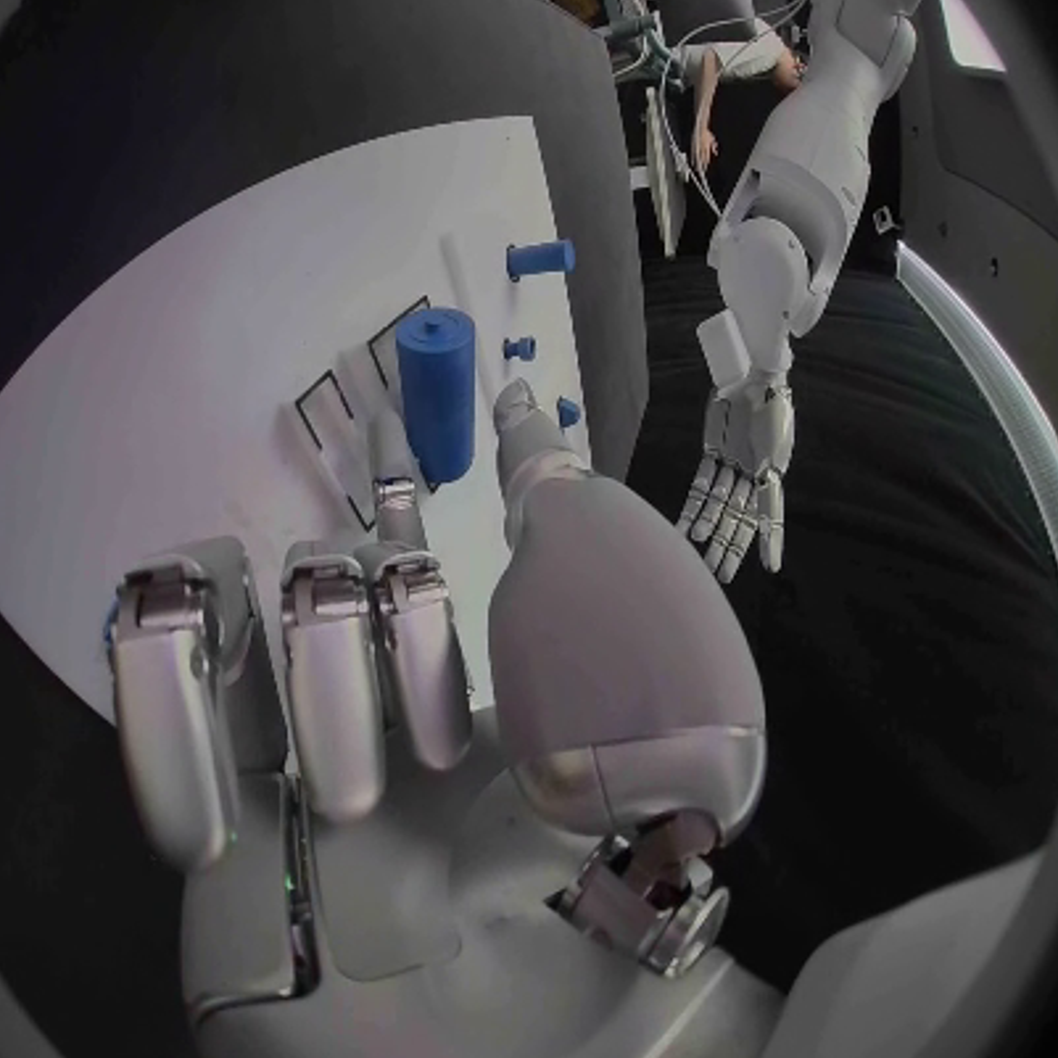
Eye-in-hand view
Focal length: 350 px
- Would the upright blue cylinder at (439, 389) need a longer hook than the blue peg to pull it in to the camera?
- no
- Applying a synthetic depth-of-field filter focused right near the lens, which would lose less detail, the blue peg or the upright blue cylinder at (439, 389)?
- the upright blue cylinder
